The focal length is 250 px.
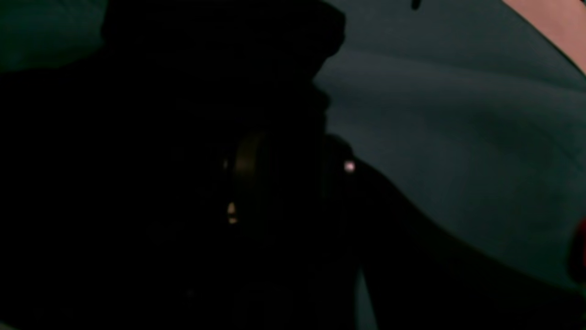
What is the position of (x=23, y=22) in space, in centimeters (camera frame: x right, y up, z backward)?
(-19.1, 10.1, -17.2)

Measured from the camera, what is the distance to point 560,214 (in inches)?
7.27

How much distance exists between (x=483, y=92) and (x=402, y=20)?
0.081 meters

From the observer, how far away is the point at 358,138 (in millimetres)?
178

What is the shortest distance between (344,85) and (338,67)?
13 millimetres

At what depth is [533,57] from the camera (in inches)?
7.36

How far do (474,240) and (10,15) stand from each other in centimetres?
36.8

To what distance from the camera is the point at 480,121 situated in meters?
0.184

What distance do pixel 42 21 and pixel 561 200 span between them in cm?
39.9

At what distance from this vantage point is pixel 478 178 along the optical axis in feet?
0.597

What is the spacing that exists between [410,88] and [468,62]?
0.160 ft

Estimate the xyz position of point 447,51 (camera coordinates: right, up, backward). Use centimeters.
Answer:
(11.4, 8.4, -18.5)

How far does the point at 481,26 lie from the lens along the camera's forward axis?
7.33 inches

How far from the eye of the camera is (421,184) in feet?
0.589

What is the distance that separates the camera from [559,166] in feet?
0.609

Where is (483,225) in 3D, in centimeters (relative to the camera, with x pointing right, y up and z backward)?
(13.8, -4.3, -18.1)

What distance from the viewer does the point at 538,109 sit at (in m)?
0.186

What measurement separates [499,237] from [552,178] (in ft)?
0.202
